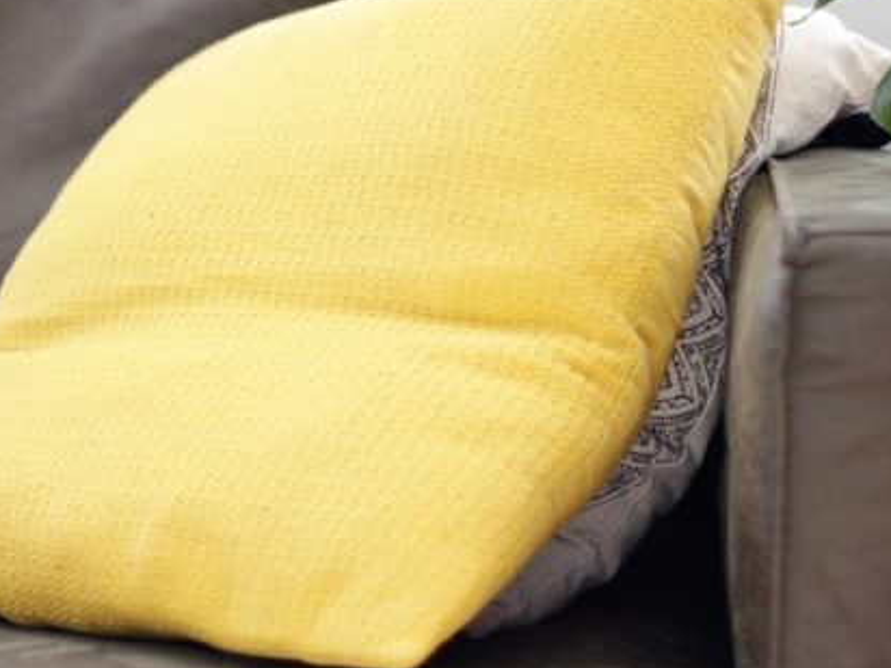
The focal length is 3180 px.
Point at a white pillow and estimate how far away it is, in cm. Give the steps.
Pixel: (695, 364)
Endpoints: (526, 623), (799, 14)
Apparent size = sqrt((799 - 526)^2 + (623 - 14)^2) = 667 px
True size: about 35.0 cm
Distance = focal length * true size / apparent size = 3180 * 35.0 / 667 = 166.9 cm
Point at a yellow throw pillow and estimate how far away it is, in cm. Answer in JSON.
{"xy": [327, 312], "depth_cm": 159.3}
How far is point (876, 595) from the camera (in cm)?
144.5
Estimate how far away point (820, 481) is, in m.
1.45
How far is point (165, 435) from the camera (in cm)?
156.1
